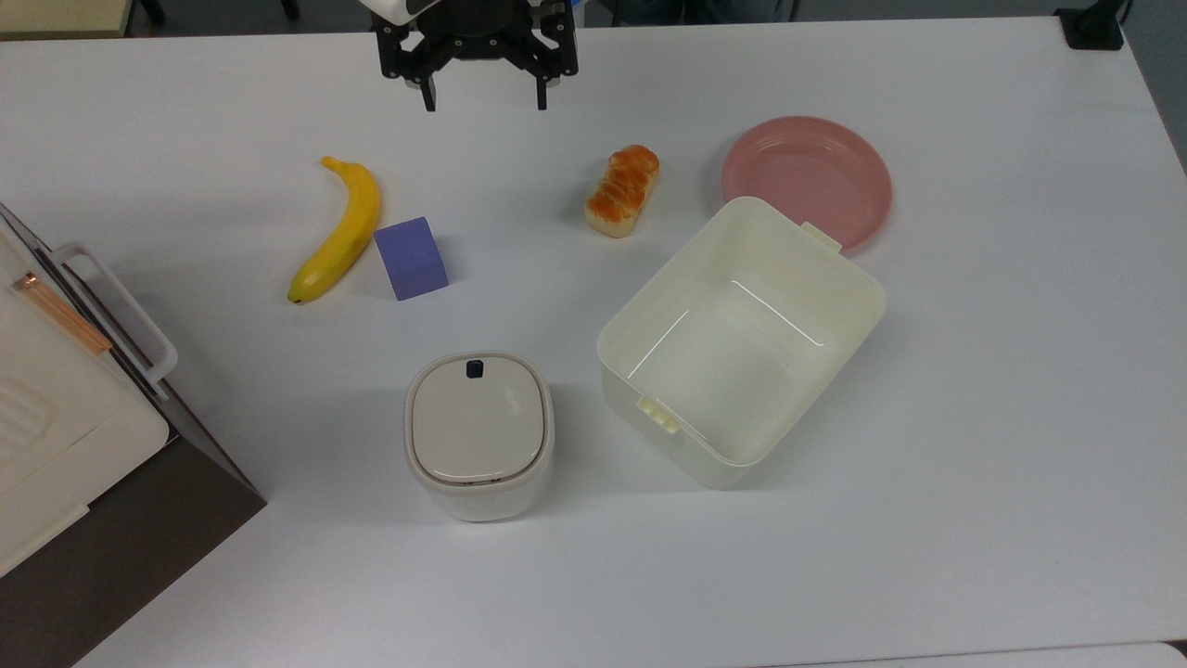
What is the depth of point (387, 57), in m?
0.62
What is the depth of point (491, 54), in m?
0.63
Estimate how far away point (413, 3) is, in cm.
49.7
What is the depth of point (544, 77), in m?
0.65
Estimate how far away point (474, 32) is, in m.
0.57
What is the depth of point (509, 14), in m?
0.57
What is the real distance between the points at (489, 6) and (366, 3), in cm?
8.9
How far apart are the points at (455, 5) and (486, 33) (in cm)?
3.3
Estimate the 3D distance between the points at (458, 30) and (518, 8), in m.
0.05
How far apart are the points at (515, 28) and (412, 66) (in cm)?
9.5
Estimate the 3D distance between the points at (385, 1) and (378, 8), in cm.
0.9
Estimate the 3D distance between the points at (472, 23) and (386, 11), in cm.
8.5
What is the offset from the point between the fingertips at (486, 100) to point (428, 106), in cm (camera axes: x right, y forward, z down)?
-4.6, -1.3, 0.8
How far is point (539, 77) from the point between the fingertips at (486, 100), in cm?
6.5
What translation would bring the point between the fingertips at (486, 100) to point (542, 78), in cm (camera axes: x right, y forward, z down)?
4.9, -4.2, -0.6
